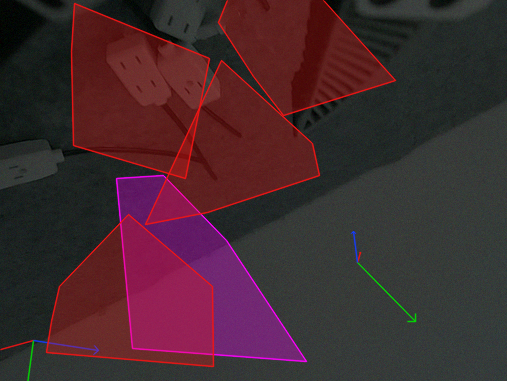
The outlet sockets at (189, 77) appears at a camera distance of 27.3 cm.
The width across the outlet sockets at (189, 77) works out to 3.4 cm.
